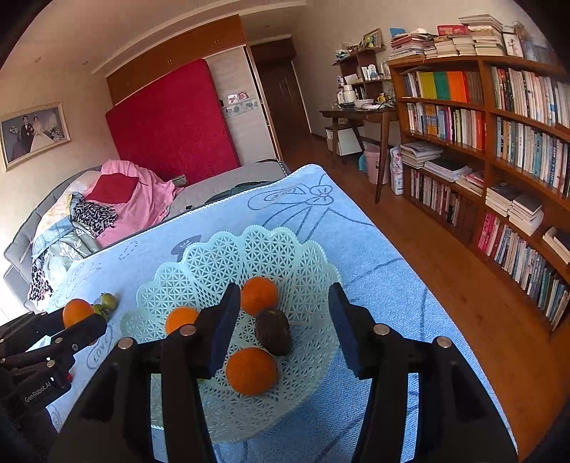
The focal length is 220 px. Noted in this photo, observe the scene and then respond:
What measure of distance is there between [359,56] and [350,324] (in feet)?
7.44

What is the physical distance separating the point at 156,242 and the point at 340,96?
217.6 cm

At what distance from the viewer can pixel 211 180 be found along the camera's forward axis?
6.791 feet

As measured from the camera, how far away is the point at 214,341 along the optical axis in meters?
0.07

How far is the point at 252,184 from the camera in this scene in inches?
43.86

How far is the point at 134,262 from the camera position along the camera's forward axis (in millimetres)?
366

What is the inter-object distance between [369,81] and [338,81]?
0.65 meters

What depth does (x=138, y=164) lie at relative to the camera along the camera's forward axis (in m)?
2.65

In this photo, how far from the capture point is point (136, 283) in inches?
12.06

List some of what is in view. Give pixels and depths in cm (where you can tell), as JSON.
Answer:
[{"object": "dark fruit", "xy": [273, 331], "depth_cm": 15.3}, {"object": "basket", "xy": [249, 249], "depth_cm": 24.0}, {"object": "bookshelf", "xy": [499, 142]}]

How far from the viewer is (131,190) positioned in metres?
1.50

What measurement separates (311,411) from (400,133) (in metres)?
1.73

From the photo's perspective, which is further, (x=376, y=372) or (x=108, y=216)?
(x=108, y=216)

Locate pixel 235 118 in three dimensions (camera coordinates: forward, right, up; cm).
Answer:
(286.5, -69.2, 169.3)

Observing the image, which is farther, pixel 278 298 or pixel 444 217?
pixel 444 217

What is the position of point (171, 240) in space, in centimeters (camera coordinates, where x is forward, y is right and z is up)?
(39.6, -22.0, -1.4)

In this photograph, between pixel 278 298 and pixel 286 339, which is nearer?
pixel 286 339

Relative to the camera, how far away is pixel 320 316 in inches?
6.09
